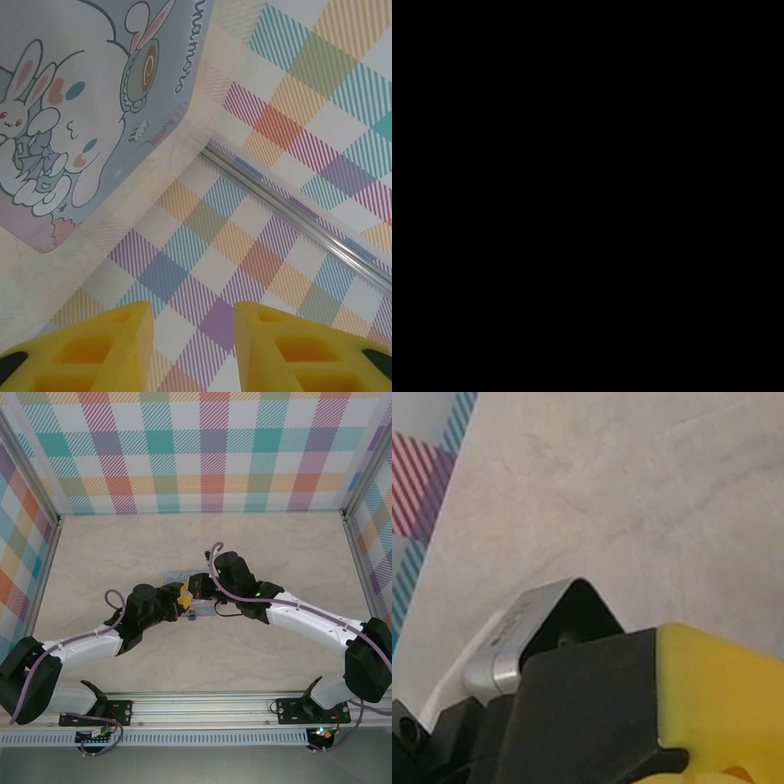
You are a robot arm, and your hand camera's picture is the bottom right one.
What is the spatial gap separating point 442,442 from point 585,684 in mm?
583

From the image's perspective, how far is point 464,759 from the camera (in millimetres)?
153

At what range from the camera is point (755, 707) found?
11.4 cm

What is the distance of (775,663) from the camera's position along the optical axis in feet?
0.416

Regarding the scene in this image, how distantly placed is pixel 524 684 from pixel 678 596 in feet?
0.812

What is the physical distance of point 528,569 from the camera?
0.496m

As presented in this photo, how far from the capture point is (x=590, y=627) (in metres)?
0.210

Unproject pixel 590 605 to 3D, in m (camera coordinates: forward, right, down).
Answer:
(0.213, 0.001, 0.005)

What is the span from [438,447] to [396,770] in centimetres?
56.7

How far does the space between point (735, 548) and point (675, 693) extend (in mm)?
255

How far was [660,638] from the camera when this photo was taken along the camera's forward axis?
0.131 m

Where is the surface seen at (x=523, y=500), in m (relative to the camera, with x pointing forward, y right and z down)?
(0.523, -0.045, -0.063)

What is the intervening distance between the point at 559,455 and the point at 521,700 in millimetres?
378

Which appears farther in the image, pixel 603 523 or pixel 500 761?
pixel 603 523

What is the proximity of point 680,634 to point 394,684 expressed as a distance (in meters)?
0.507

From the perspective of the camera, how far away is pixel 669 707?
0.113 m

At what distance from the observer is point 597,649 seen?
0.140m

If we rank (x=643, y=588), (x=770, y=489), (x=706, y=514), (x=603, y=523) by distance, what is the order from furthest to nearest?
(x=603, y=523) → (x=643, y=588) → (x=706, y=514) → (x=770, y=489)

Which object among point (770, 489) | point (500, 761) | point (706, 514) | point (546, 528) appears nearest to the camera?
point (500, 761)

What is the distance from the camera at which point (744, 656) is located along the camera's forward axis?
4.97 inches

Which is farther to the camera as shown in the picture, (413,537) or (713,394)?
(413,537)

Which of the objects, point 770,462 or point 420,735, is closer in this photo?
point 420,735

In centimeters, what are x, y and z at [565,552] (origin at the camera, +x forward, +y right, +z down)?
(47.0, -1.4, -2.3)
